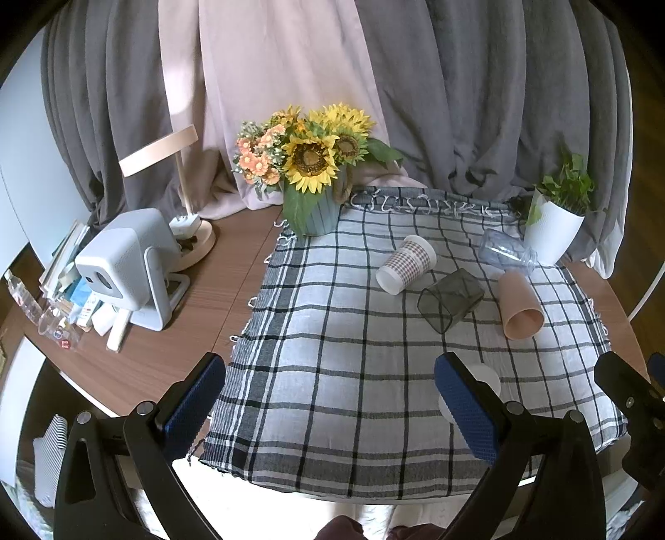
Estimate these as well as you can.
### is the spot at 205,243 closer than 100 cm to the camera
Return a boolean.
True

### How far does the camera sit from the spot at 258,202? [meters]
0.675 m or so.

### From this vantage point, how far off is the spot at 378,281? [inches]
17.0 in, roughly.

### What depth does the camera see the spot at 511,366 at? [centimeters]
30.1 cm or so.

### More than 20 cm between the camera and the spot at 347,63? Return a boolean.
True

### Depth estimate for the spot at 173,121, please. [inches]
About 18.4 in.

